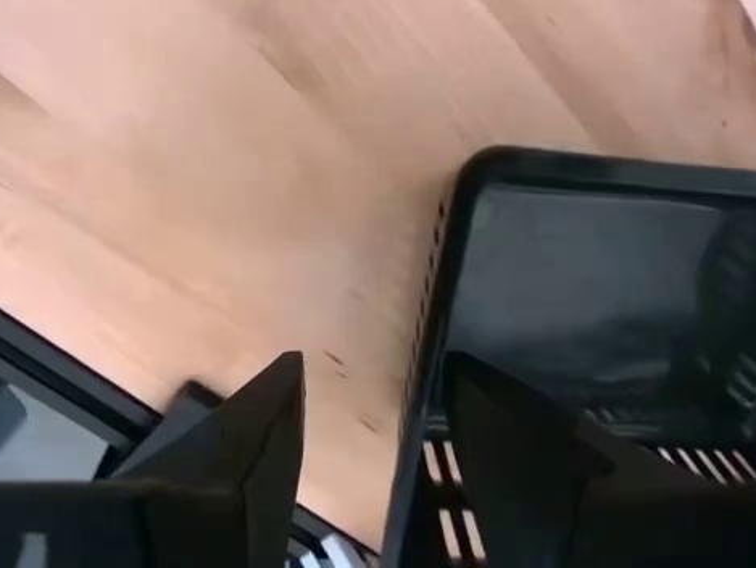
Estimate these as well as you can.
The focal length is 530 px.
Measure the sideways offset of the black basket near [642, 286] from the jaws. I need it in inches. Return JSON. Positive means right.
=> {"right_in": 3.2}
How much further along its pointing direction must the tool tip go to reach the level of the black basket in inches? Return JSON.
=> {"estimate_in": 1.9}
